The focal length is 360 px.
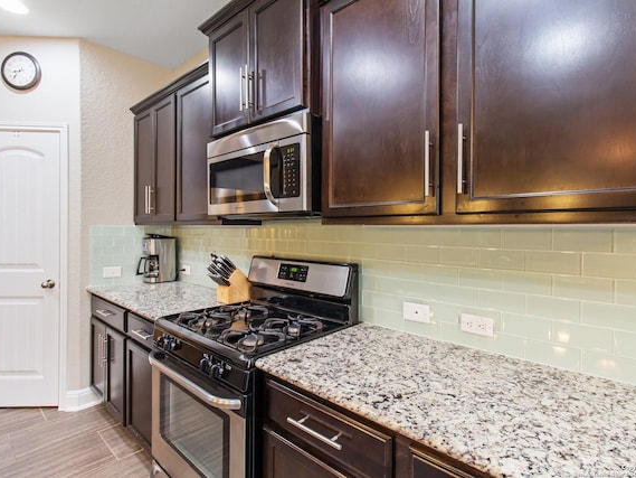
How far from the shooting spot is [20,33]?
2.56 metres

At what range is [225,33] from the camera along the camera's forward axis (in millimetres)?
1827

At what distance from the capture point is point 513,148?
0.97 meters

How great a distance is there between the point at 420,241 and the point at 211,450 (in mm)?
1205

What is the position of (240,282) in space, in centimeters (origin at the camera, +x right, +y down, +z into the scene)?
(-47, 26, 217)

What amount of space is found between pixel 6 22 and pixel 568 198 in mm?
3438

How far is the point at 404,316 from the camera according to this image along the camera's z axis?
1.58 m

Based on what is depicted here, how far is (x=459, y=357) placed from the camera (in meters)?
1.29

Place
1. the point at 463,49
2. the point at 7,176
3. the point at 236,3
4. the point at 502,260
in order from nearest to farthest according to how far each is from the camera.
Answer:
the point at 463,49 < the point at 502,260 < the point at 236,3 < the point at 7,176

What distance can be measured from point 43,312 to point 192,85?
205cm

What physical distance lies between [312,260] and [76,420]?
7.15 feet

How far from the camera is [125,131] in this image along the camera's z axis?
296 centimetres

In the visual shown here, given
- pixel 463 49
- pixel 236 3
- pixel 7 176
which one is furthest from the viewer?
pixel 7 176

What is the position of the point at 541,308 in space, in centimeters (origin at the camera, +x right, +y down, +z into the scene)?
(76, 23, 123)

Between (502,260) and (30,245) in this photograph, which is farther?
(30,245)

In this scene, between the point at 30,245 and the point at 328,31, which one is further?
the point at 30,245

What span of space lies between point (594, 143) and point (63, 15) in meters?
3.04

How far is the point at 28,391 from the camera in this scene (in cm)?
270

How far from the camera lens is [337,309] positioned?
1.70 metres

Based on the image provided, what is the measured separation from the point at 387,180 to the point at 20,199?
111 inches

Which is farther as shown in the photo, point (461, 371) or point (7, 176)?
point (7, 176)

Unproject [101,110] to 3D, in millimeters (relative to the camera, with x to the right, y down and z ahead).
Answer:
(-1719, -1018, 2817)

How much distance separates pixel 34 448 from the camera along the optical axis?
2216 millimetres
